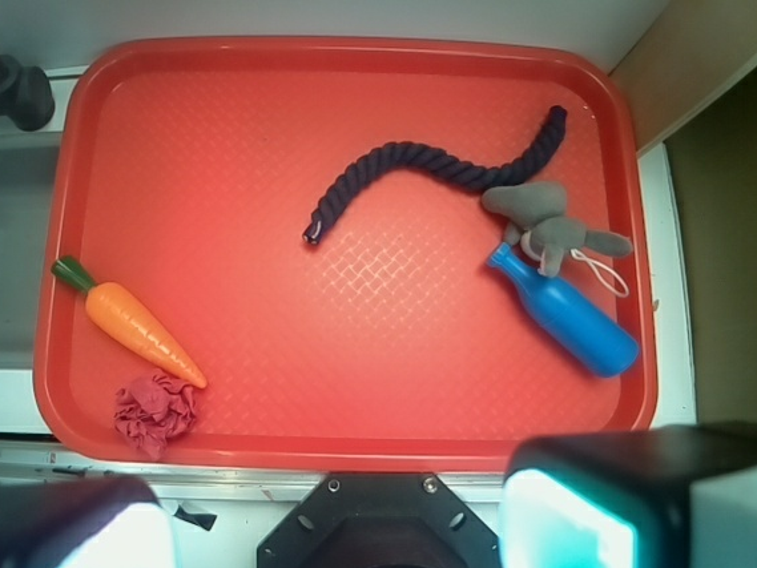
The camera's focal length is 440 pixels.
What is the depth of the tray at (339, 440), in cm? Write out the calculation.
Physical span ≈ 41.0 cm
Opposite edges: (46, 250), (647, 258)
Span in the image = √((647 − 46)² + (258 − 250)²) = 601 px
Distance from the camera = focal length × physical span ÷ span in the image = 440 × 41.0 ÷ 601 = 30.0 cm
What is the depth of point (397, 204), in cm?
30.6
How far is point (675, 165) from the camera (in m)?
0.321
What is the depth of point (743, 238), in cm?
26.6
